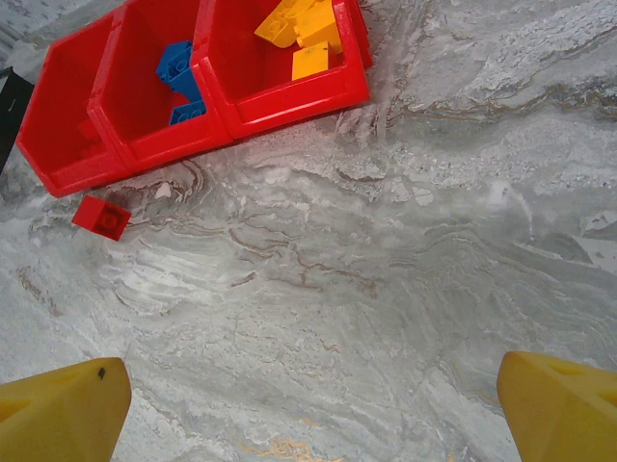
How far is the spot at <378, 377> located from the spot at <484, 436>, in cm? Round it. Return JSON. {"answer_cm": 6}
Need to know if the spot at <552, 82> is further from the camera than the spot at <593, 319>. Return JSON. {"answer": true}
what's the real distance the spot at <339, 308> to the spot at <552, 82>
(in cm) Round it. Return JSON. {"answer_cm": 21}
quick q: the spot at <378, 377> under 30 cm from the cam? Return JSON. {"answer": true}
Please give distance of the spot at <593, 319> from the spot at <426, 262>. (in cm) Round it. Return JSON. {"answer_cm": 9}
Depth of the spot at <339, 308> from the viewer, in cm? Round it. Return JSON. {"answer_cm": 25}
